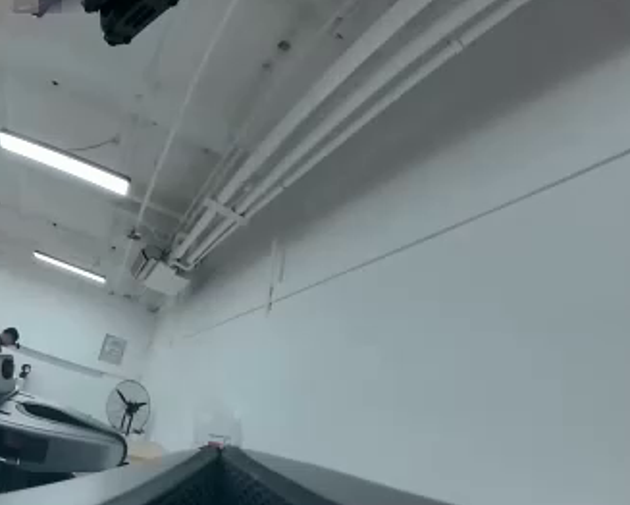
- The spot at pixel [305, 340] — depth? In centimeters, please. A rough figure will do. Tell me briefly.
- The depth of the spot at pixel [305, 340] is 161 cm.
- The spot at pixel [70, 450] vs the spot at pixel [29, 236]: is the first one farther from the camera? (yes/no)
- No
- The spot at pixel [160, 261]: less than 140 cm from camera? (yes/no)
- No
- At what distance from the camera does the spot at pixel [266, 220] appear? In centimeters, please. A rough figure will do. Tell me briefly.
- The spot at pixel [266, 220] sits 271 cm from the camera.
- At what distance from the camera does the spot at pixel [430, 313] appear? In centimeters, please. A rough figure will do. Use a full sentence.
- The estimated depth of the spot at pixel [430, 313] from the camera is 114 cm.
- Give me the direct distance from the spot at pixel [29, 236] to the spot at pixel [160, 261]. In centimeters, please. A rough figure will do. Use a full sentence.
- In the real scene, the spot at pixel [29, 236] and the spot at pixel [160, 261] are separated by 290 cm, point to point.
